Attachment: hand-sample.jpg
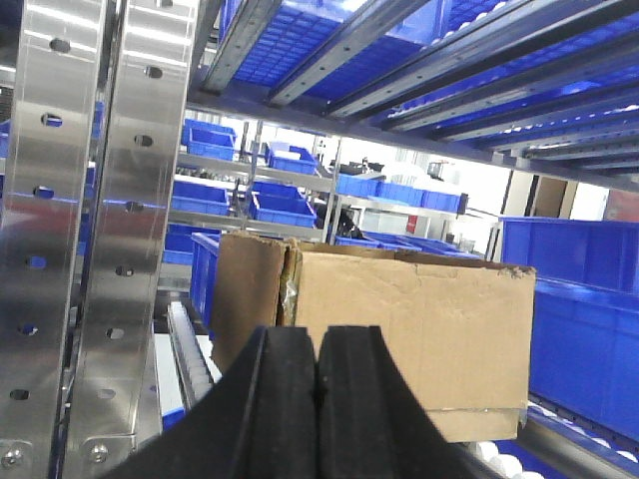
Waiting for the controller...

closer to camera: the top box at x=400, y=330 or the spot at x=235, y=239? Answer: The top box at x=400, y=330.
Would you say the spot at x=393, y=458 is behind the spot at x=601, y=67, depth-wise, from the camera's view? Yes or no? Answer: No.
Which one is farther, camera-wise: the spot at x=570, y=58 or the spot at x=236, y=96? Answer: The spot at x=236, y=96.
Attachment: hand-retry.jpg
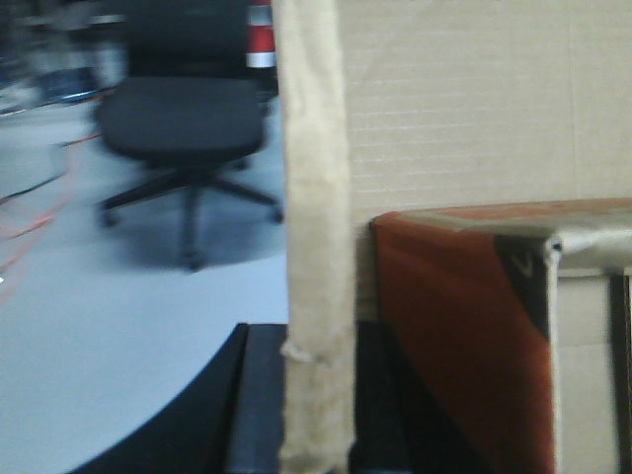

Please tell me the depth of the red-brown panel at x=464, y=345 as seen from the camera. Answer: Around 0.15 m.
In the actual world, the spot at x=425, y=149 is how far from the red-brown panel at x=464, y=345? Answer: Around 0.12 m.
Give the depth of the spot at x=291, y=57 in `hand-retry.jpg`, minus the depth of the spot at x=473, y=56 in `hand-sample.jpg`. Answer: -0.64 m.
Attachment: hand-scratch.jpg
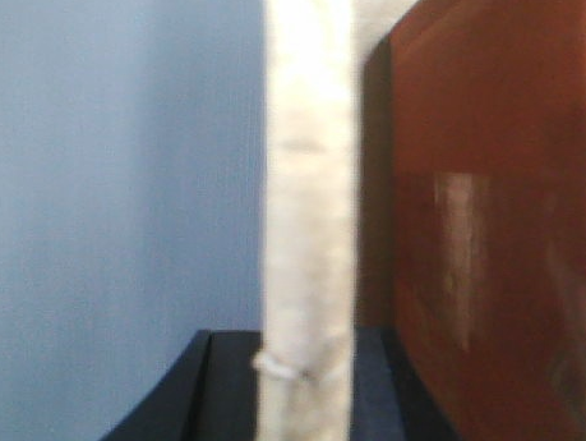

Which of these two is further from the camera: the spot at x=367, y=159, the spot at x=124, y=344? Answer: The spot at x=124, y=344.
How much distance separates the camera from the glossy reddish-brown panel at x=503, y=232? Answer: Around 0.13 m.
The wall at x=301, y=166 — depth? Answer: Around 0.08 m.
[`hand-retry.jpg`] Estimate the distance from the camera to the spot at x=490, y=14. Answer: Around 0.25 m.
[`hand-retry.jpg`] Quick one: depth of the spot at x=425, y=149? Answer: Around 0.25 m.
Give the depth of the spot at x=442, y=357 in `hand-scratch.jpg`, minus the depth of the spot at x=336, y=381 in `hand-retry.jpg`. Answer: 0.09 m.
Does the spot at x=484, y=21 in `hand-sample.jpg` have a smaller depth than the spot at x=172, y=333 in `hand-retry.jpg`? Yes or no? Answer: Yes.
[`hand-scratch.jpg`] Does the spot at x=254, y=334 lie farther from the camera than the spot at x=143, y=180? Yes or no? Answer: No.
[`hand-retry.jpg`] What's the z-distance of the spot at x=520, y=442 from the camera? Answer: Around 0.13 m.
